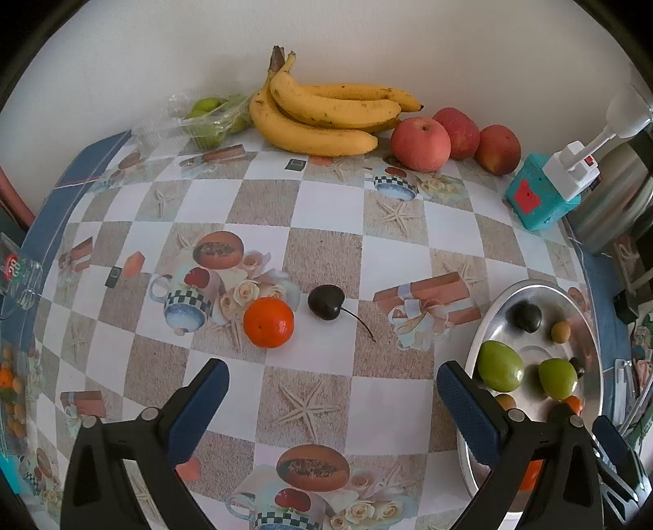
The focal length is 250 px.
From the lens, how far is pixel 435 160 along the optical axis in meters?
0.242

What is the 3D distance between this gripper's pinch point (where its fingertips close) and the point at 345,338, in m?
0.061

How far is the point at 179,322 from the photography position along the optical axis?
0.187m

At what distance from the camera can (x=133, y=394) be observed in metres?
0.155

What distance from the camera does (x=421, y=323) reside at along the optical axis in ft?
0.648

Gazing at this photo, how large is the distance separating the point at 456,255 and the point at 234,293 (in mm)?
210

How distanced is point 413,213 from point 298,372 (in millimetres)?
188

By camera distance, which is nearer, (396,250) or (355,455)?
(355,455)

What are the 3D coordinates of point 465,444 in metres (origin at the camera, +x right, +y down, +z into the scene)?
(0.093, 0.108, 0.130)

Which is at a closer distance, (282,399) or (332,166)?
(282,399)

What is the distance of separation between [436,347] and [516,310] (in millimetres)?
98

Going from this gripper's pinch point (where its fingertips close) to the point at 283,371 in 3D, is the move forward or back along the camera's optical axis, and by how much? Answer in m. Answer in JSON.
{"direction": "forward", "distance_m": 0.047}

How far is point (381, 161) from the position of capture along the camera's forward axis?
0.276 m

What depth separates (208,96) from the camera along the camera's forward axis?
0.963ft

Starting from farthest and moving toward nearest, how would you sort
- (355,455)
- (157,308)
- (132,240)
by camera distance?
(132,240)
(157,308)
(355,455)

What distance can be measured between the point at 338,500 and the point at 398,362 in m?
0.121

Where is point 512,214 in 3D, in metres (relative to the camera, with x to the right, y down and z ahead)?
(0.245, -0.098, 0.262)

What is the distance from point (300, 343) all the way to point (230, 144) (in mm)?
283

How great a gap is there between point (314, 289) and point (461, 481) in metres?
0.211

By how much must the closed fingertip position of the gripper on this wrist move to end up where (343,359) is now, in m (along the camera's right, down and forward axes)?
(0.010, 0.020, 0.054)

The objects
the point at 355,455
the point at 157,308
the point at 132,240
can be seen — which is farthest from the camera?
the point at 132,240

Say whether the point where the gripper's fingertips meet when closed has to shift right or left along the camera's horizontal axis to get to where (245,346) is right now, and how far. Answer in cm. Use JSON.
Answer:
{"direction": "left", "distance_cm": 6.6}

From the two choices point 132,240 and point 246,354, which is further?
point 132,240

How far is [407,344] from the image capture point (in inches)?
7.51

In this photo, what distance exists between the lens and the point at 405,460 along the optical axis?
15.3 centimetres

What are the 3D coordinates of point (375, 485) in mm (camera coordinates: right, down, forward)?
(34, 150, 144)

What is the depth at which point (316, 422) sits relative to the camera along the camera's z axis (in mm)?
164
